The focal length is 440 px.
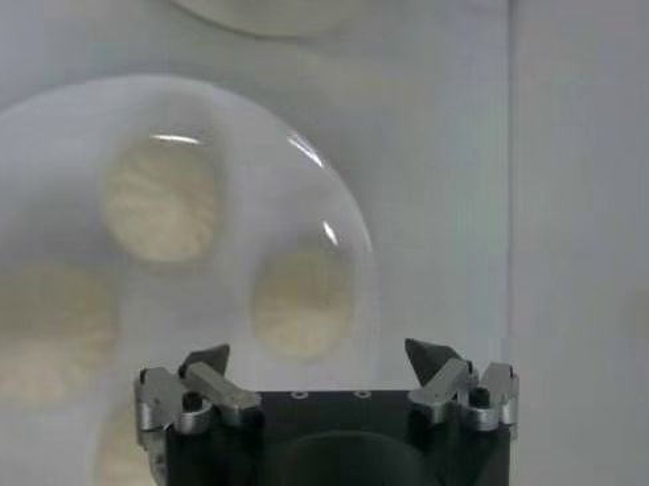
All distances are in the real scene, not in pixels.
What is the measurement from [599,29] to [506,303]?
0.892ft

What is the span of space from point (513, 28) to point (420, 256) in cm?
28.4

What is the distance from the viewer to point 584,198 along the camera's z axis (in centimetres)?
41.6

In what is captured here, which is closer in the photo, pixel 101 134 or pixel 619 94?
pixel 101 134

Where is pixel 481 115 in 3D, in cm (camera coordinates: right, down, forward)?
(16.0, -13.0, 45.4)

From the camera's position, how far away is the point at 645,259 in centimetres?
37.0

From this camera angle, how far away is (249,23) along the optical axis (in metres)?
0.331

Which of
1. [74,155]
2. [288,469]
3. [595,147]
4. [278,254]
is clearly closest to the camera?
[288,469]

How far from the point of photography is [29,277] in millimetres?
248

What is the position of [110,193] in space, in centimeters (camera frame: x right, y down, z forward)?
(-13.7, -3.2, 27.1)

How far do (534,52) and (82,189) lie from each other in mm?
457

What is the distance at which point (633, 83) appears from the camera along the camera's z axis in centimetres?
39.2

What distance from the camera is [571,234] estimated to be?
1.382 feet

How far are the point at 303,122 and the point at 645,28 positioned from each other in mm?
307

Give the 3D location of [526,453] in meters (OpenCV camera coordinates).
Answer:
(0.200, 0.209, 0.435)

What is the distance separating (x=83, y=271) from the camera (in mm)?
263

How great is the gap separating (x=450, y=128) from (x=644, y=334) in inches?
9.50

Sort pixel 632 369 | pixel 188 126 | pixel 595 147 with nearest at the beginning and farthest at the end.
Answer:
1. pixel 188 126
2. pixel 632 369
3. pixel 595 147

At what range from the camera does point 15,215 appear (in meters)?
0.244

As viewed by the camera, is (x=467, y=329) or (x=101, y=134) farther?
(x=467, y=329)

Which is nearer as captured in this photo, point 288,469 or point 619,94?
point 288,469

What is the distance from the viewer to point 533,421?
0.433 metres

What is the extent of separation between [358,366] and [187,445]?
226 mm
